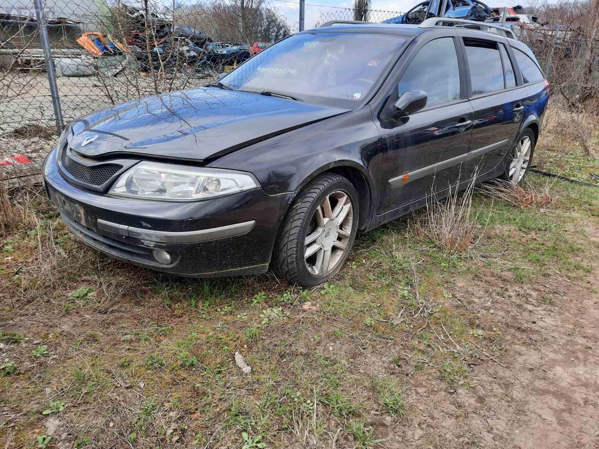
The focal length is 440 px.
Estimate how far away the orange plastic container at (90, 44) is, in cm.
413.7
